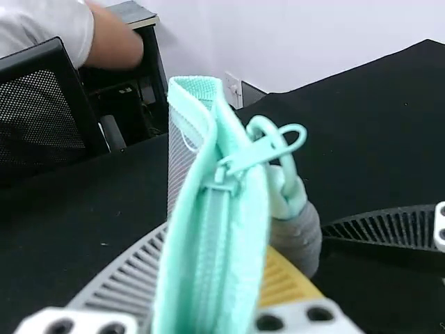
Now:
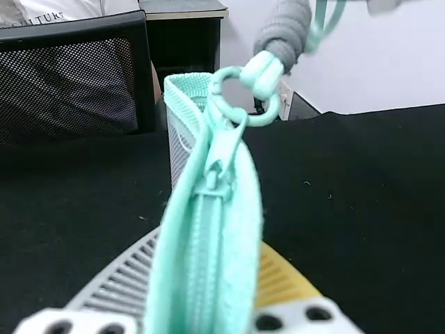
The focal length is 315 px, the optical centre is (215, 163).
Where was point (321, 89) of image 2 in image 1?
[266, 72]
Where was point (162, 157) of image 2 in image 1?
[114, 180]
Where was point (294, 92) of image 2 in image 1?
[242, 82]
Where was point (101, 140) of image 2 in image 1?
[47, 179]
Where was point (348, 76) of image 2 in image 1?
[287, 55]
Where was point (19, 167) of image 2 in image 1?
out of view
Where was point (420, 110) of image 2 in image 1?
[354, 72]
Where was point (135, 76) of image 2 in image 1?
[70, 104]
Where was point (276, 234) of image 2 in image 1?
hidden
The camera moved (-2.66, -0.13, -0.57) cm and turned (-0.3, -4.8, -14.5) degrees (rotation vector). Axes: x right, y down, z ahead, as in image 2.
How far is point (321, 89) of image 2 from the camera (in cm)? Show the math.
In image 1: (266, 72)
Lens distortion: small
With the camera's turn undone = (266, 72) rotated by (0.3, 4.8, 14.5) degrees = (315, 88)
Disparity in x = 315 - 321 = -6 px, too small to triangulate
Depth ≈ 140.5 cm
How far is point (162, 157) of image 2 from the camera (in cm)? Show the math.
In image 1: (114, 180)
Lens distortion: small
With the camera's turn undone = (114, 180) rotated by (0.3, 4.8, 14.5) degrees = (141, 156)
Disparity in x = 141 - 162 = -21 px
Pixels from centre = 141 - 215 = -74 px
Depth = (focal length · move right - pixels from centre · move ahead) / disparity = (315 · (-2.66) - (-74) · (-0.57)) / (-21) = (-837.9 - 42.18) / (-21) = -880.08 / (-21) = 41.9 cm
